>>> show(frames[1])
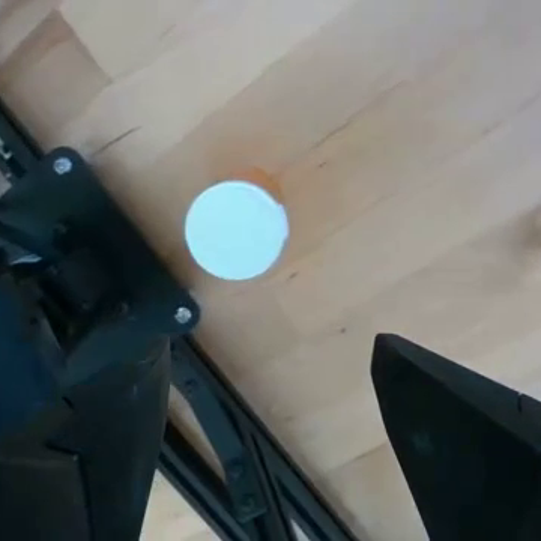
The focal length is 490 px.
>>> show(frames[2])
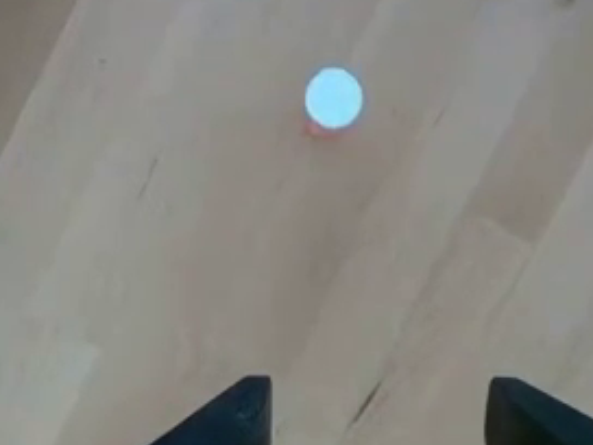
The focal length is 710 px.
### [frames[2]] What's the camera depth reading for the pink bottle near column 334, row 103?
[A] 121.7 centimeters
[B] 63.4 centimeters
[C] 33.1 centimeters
[C] 33.1 centimeters

